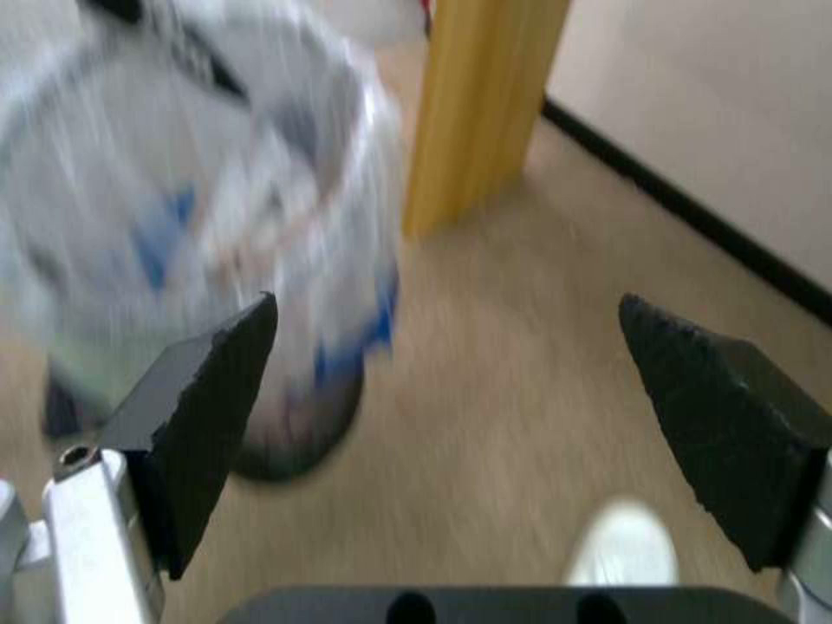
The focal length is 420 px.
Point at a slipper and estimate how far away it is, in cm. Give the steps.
Position in the image: (624, 547)
Edge pixels: (578, 542), (672, 542)
Size in the image = 672 - 578 = 94 px
Actual size ≈ 11.4 cm
Depth = focal length · actual size / size in the image = 420 · 11.4 / 94 = 50.9 cm
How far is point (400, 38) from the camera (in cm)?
130.3
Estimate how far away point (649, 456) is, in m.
0.60
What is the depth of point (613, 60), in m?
1.04
